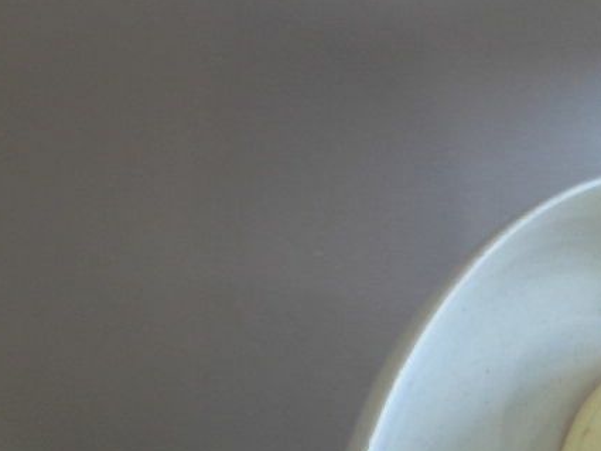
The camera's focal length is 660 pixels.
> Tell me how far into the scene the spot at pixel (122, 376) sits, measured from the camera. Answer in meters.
0.210 meters.
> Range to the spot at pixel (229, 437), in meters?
0.226 meters.
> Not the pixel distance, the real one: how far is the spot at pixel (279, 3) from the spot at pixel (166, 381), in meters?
0.134 meters.
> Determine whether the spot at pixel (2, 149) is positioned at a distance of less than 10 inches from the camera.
Yes.
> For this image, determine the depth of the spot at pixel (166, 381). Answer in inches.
8.5 inches.
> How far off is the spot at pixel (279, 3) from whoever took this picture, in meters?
0.229 meters.
